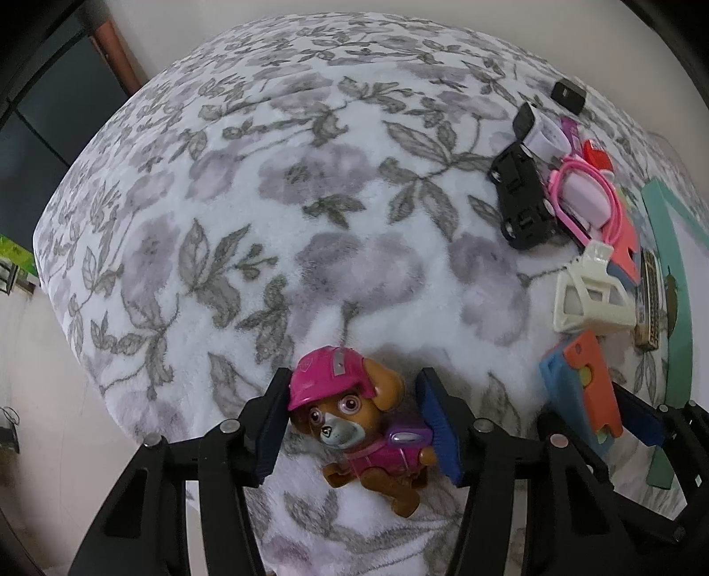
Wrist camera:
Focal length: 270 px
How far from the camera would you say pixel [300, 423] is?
9.8 cm
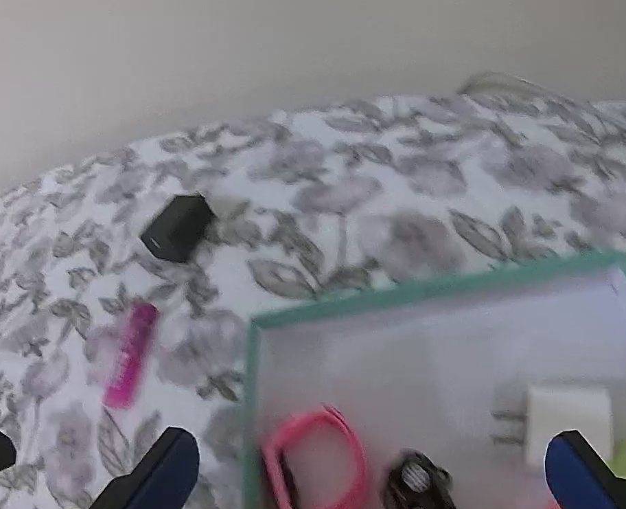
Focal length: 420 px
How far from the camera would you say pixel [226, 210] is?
37.1 cm
